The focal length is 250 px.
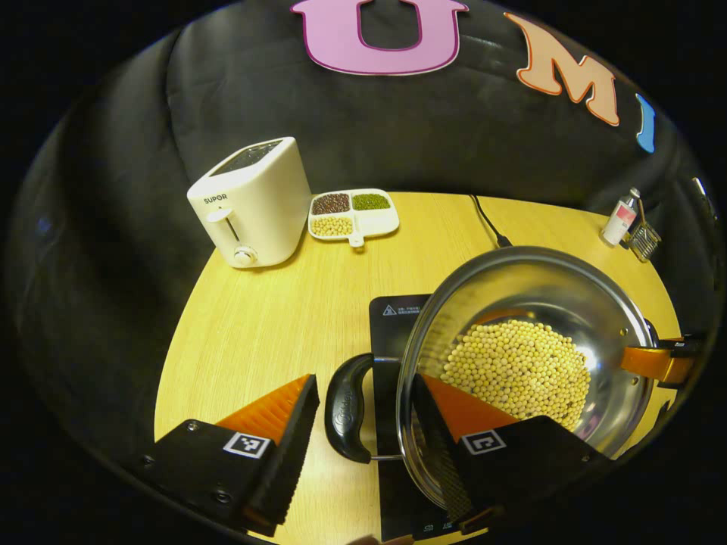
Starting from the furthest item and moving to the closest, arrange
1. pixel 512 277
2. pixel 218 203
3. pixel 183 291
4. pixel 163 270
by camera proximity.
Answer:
pixel 183 291, pixel 163 270, pixel 218 203, pixel 512 277

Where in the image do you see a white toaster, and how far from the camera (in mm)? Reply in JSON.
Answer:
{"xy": [252, 200], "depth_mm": 240}

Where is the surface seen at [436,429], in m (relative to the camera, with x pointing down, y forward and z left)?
(0.080, 0.083, -0.033)

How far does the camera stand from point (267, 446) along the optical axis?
0.06 m

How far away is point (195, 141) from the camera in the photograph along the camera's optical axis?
1.102ft

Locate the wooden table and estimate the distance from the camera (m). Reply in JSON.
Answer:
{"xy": [255, 318], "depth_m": 0.275}

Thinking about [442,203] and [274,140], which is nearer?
[274,140]

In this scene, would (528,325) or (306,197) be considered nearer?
(528,325)

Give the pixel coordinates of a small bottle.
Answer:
(619, 218)

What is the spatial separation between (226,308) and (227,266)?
0.300 feet

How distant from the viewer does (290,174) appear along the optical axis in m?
0.32

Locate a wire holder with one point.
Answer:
[643, 241]

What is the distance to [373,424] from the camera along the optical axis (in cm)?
17.5

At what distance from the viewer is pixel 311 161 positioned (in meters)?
0.42

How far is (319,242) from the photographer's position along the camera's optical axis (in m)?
0.38

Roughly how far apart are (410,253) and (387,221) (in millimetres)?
84

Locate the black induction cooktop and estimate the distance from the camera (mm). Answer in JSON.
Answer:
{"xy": [388, 318], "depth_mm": 230}

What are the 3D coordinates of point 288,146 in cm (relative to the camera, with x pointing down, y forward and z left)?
(-22.4, 31.8, 11.6)

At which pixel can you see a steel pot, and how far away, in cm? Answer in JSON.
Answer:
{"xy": [559, 303], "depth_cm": 17.9}

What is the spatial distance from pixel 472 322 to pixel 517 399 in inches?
3.54

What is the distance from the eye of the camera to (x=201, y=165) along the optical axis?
0.38 m

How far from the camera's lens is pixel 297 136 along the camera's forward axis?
14.67 inches

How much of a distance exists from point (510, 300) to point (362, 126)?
1.281 ft
